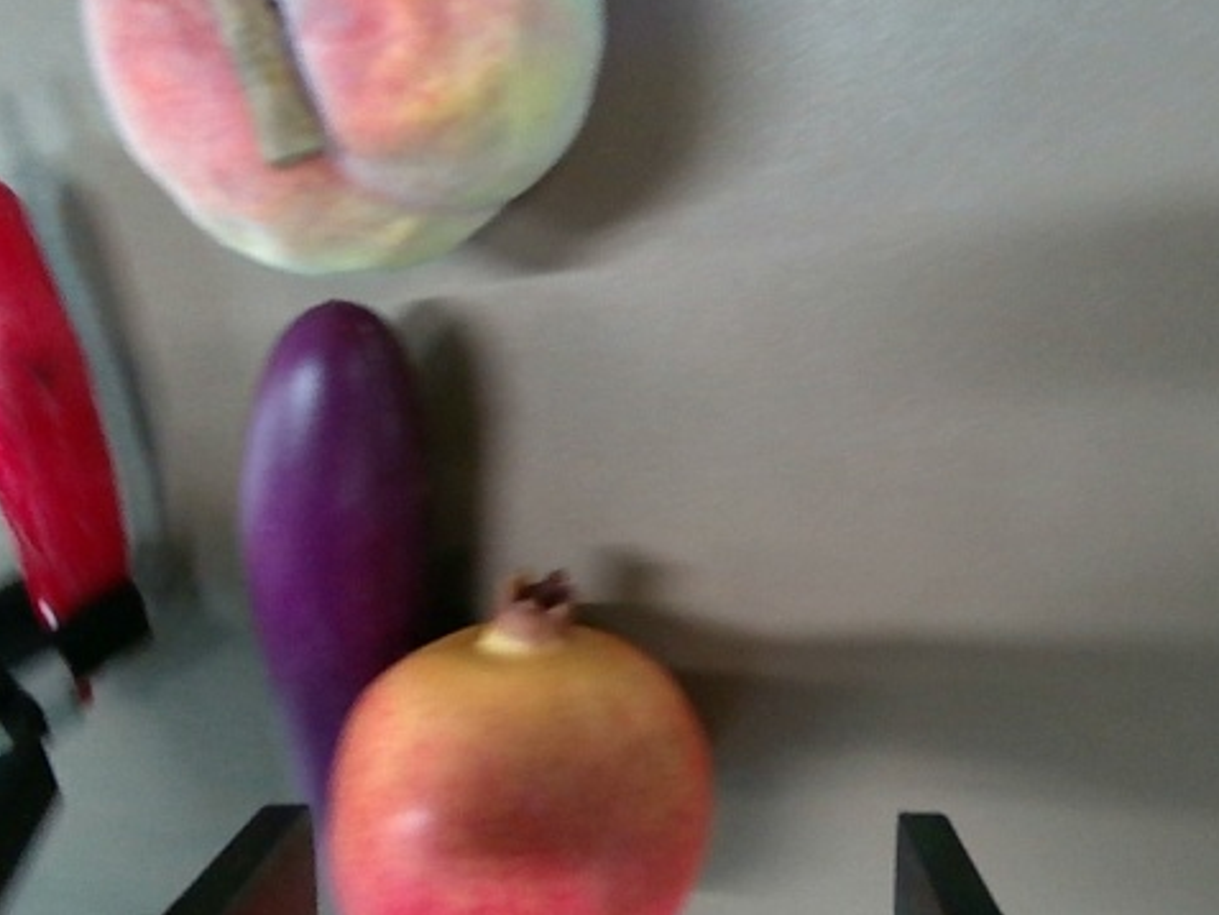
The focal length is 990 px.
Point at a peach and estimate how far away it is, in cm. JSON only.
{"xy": [338, 52], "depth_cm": 13.3}
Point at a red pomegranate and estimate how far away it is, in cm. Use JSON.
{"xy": [520, 819], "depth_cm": 16.9}
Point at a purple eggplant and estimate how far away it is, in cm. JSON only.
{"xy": [333, 527], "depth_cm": 19.8}
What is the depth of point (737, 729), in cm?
22.4
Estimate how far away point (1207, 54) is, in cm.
15.2
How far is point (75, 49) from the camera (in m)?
0.230
